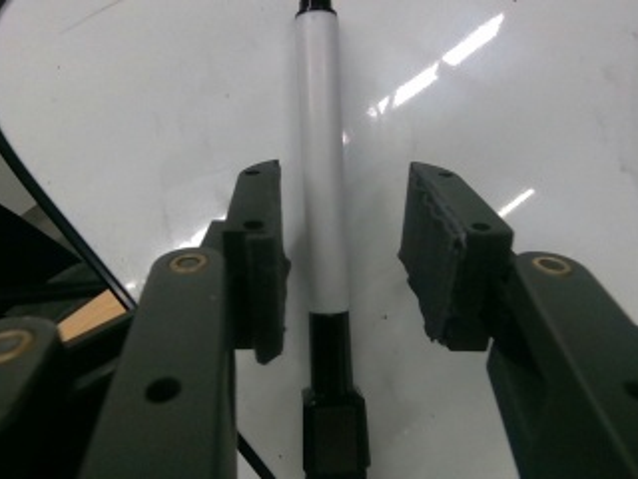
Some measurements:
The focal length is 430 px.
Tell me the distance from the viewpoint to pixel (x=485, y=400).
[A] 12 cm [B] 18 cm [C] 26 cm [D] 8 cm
A
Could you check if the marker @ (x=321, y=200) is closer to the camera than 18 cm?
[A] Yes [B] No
A
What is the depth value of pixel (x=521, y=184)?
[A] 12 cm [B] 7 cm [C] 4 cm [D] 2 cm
A
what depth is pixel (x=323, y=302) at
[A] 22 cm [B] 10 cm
B
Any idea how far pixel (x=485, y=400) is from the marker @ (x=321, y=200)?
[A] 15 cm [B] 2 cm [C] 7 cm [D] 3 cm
C
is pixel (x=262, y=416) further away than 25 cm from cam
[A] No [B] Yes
A
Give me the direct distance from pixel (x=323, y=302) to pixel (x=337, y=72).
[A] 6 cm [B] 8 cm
A
